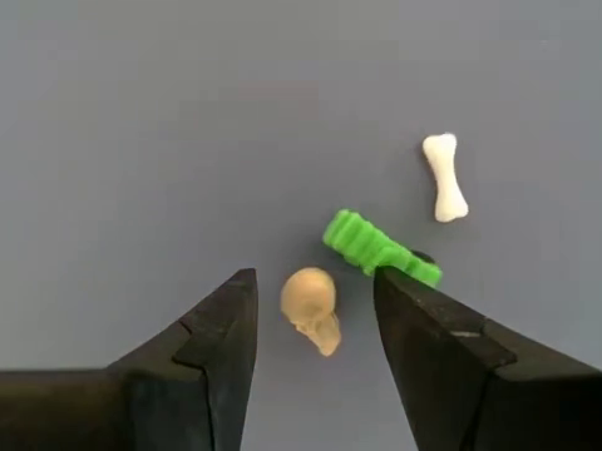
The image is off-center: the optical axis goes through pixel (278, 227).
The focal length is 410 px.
How is the green ridged trinket positioned relative to the camera? Give its x, y, z in m, where the axes are x right, y down, z forward.
Answer:
[0.026, 0.006, 0.110]
Express the cream skull's location in a fingertip-centered frame whose axes match the camera (x right, y down, z forward). Units: m.
Answer:
[-0.001, 0.005, 0.001]
Please report the offset of the white bone from the fingertips as a signed x, y, z triple in m along the camera axes x right, y down, z forward.
Answer:
[0.039, -0.032, 0.011]
